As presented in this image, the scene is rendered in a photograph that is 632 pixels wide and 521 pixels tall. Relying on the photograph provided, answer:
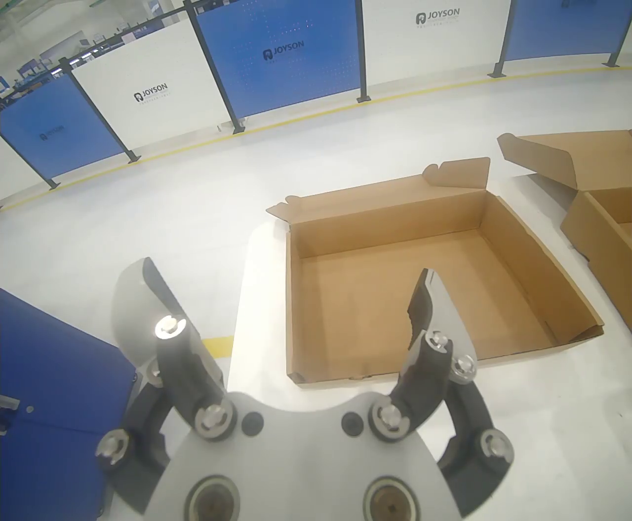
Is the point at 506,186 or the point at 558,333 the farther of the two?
the point at 506,186

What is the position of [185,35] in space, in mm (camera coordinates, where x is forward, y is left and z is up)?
(2082, 1146, 2141)

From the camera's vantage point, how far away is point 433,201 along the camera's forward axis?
0.359 meters

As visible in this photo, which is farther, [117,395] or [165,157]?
[165,157]

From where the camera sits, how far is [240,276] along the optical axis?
1432 millimetres

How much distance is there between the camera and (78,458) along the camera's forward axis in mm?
731

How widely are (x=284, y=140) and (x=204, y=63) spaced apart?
1118 mm

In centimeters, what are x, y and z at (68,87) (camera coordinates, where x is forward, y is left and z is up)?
(225.4, 255.1, 186.7)

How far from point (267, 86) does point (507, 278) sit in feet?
9.861

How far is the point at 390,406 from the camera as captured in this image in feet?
0.199

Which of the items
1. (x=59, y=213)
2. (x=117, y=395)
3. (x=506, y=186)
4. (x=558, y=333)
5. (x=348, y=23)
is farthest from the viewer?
(x=59, y=213)

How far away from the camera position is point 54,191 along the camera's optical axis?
3.034 meters

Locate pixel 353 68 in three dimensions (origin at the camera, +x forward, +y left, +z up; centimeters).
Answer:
(241.8, -50.1, 203.8)

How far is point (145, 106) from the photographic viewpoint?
2.535 meters

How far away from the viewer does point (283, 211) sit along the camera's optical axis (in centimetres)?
42.0

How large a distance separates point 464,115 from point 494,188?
7.358 feet

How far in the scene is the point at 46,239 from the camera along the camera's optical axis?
224.6cm

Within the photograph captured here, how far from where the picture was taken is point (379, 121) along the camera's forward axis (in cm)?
226.5

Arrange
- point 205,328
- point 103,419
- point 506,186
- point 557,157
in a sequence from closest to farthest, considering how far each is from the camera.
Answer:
point 557,157 → point 506,186 → point 103,419 → point 205,328

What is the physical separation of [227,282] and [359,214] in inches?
47.60

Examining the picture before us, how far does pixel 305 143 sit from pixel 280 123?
0.678 meters

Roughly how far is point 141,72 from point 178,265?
224.1cm

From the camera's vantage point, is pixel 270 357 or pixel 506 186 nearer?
pixel 270 357
